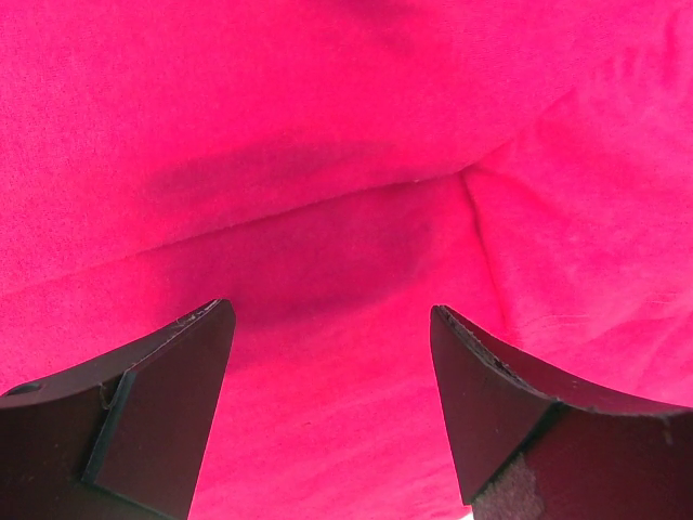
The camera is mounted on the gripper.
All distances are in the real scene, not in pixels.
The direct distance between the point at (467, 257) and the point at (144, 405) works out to 12.5 cm.
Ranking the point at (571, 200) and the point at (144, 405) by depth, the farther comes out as the point at (571, 200).
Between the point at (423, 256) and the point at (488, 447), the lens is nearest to the point at (488, 447).
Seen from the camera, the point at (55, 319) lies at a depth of 14.2 cm.
